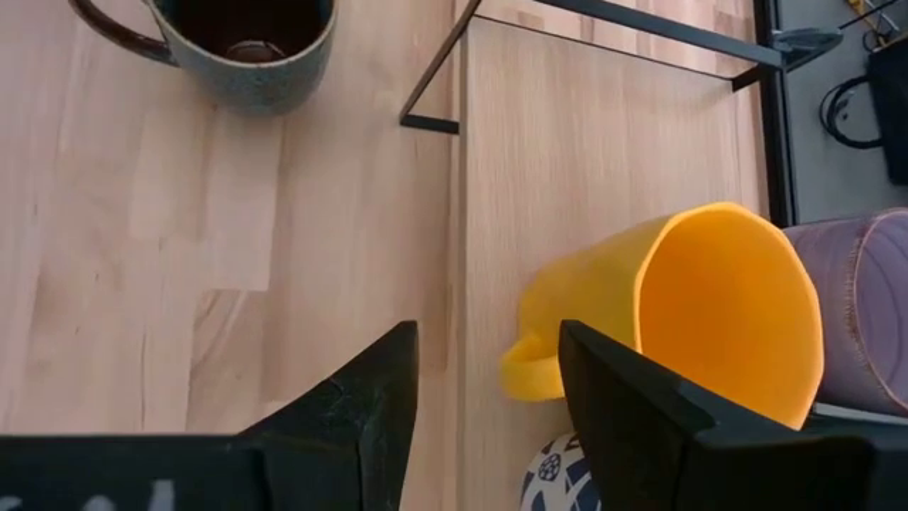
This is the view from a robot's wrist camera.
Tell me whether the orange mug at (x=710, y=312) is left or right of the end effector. Right
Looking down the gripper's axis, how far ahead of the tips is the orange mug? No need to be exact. 9 centimeters
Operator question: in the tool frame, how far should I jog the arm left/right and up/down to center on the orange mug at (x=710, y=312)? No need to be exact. Right by 11 centimeters; down by 4 centimeters
